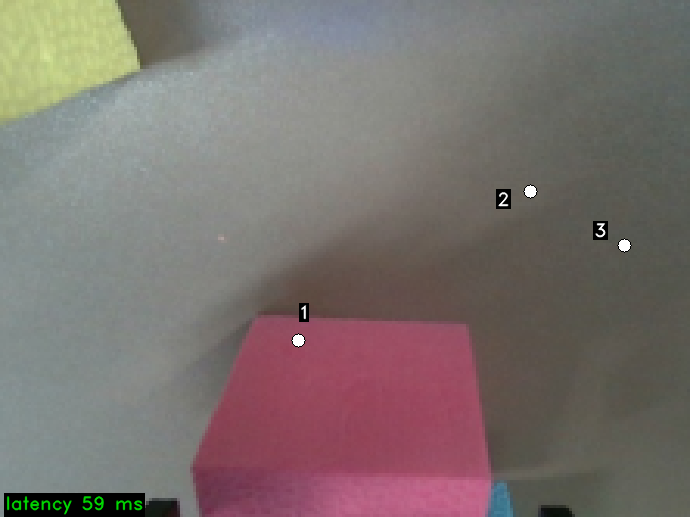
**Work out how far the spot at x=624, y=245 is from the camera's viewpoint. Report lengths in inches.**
~6.1 inches.

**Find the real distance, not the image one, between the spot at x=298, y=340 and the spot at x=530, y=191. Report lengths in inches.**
~2.8 inches.

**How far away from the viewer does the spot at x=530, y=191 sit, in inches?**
~6.0 inches.

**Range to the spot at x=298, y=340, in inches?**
~6.3 inches.

